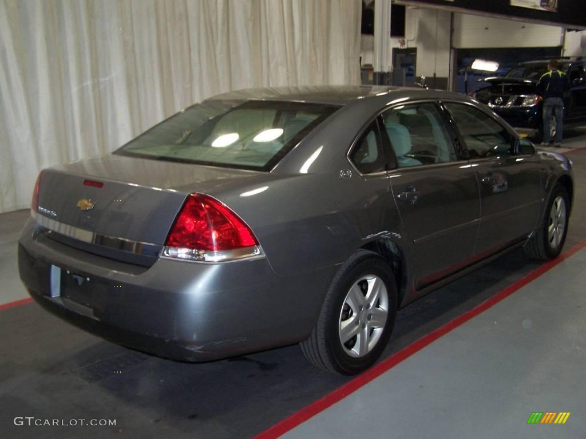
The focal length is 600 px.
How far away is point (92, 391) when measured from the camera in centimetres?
309

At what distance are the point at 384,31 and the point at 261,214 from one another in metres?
7.44

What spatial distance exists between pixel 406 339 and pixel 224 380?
1181 mm

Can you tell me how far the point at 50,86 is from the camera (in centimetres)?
688

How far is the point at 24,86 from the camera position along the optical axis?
6660mm

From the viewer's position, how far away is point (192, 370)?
3.37m

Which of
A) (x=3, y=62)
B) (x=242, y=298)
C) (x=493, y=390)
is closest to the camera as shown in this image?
(x=242, y=298)

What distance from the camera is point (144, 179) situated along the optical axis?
111 inches

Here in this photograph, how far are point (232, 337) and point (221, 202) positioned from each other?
23.4 inches

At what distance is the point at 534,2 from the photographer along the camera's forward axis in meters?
15.8

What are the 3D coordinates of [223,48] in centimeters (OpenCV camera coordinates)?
(-101, -249, 878)

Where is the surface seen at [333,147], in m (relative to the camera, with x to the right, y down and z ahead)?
(0.21, -0.37, 3.11)

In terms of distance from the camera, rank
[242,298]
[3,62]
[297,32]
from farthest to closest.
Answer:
[297,32], [3,62], [242,298]

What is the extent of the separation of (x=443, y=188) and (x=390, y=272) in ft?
2.26

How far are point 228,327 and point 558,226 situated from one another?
12.1 feet

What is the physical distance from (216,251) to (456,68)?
21.6 metres

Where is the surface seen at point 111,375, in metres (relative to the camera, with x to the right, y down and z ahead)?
(-0.98, 0.85, 3.28)

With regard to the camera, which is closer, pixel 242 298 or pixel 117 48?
pixel 242 298

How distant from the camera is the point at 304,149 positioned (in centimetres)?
304

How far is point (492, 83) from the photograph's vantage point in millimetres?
13312

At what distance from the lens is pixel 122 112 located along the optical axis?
25.2 feet

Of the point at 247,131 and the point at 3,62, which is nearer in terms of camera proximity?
the point at 247,131
